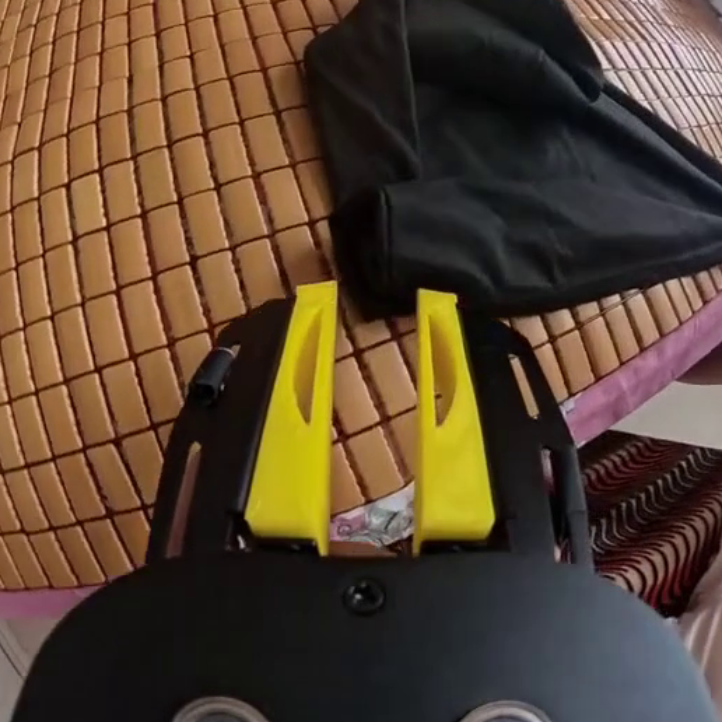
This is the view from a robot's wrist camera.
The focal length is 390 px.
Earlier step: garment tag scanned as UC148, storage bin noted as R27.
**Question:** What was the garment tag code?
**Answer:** UC148

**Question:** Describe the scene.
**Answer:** A black gripper with two yellow fingers points at a surface covered by a mat of small brown rectangular tiles. A piece of black fabric lies on the mat beyond the fingers. On the right, there is a pinkish-purple edge and some dark fabric with a wavy red pattern.

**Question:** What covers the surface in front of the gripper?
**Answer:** A mat of small brown tiles

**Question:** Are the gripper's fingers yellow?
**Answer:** Yes, both are yellow.

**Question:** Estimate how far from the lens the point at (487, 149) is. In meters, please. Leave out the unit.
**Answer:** 0.248

